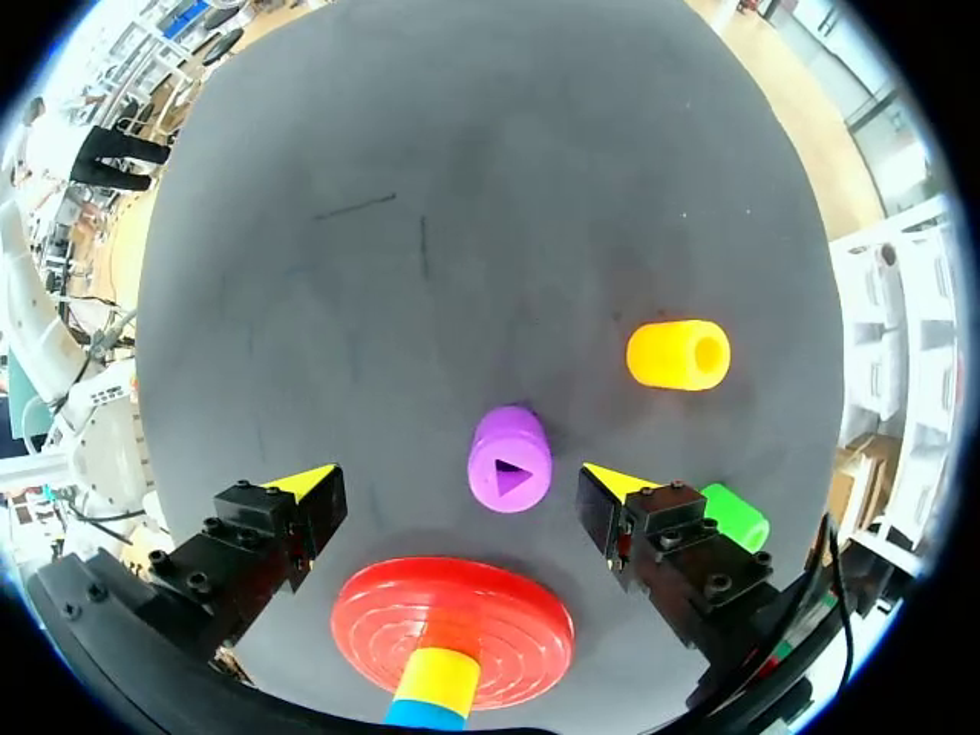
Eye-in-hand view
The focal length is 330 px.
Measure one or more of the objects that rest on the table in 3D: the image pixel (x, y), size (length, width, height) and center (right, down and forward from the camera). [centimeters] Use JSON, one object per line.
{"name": "yellow cylinder", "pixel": [694, 354], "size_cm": [3.0, 2.8, 5.2], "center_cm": [8.1, -0.5, 12.8]}
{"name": "purple cylinder", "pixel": [510, 461], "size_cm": [3.4, 2.9, 5.2], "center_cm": [0.9, 3.5, 13.6]}

